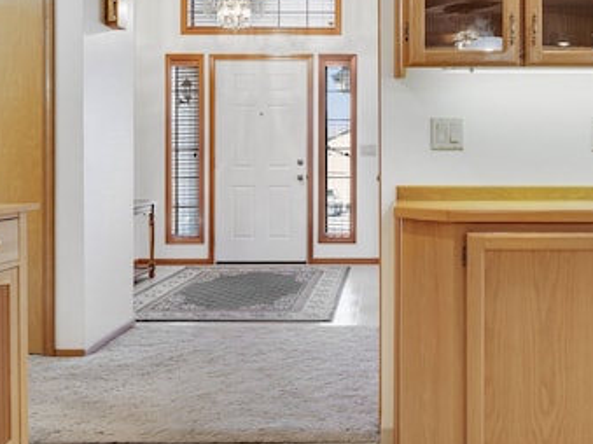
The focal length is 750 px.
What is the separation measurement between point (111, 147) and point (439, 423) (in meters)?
2.93

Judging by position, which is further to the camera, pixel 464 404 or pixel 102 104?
pixel 102 104

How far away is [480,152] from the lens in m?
2.56

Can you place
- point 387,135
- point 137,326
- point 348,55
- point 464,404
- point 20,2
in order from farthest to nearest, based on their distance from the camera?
1. point 348,55
2. point 137,326
3. point 20,2
4. point 387,135
5. point 464,404

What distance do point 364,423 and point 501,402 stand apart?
100cm

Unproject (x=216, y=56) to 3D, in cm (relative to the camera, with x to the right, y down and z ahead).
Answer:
(-76, -158, 725)

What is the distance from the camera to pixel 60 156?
163 inches

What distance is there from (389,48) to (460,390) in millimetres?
1181

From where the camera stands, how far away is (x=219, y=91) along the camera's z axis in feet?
23.9

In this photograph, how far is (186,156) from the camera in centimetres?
741

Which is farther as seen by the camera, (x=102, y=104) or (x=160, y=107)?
(x=160, y=107)

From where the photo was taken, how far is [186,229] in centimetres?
744

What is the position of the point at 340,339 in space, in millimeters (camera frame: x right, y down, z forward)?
(256, 673, 4349)

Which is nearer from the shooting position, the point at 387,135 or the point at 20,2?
the point at 387,135

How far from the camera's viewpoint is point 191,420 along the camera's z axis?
312 centimetres

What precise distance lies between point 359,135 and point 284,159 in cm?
76

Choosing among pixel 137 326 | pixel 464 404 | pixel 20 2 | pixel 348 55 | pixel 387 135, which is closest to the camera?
pixel 464 404

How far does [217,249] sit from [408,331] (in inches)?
208

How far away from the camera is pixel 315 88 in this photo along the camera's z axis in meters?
7.11

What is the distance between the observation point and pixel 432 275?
2122mm

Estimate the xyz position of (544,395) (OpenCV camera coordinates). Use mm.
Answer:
(690, 485, 2051)

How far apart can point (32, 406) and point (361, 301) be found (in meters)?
2.61

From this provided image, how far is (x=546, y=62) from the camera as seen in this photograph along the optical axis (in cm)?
226
